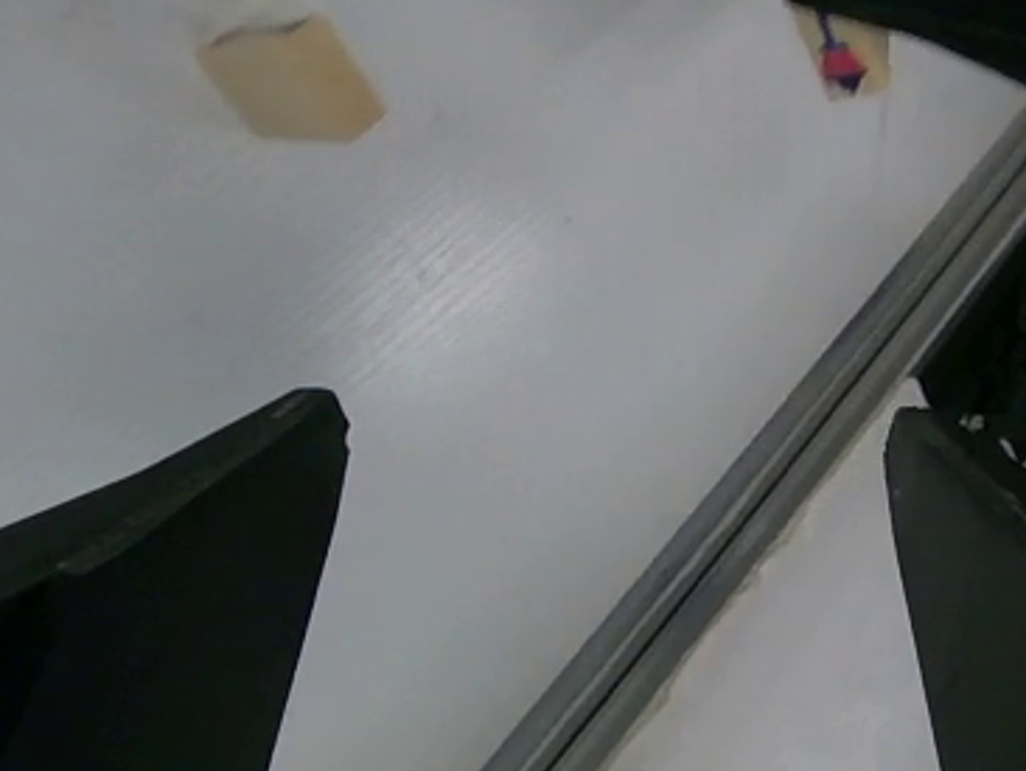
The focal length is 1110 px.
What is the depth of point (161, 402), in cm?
30.8
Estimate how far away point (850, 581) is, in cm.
51.9
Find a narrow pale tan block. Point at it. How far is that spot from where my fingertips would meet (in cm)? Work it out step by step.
Where the fingertips would meet: pixel (608, 422), depth ≈ 14.9 cm
Narrow pale tan block: pixel (290, 79), depth ≈ 27.0 cm
Ahead = object depth - fingertip depth = 27.0 - 14.9 = 12.1 cm
Right of the fingertips ≈ -8.3 cm
Down from the fingertips ≈ -7.0 cm
Distance = sqrt(ahead^2 + right^2 + down^2) = sqrt(12.1^2 + (-8.3)^2 + (-7.0)^2) = 16.3 cm
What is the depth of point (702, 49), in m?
0.42
